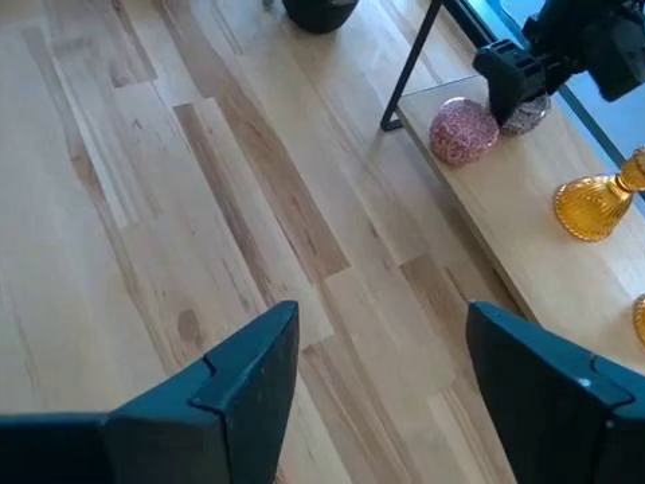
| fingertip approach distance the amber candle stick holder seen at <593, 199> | 32.2 cm |
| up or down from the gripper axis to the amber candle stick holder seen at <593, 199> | Down |
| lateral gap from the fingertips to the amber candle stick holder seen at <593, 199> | Right 23.2 cm |
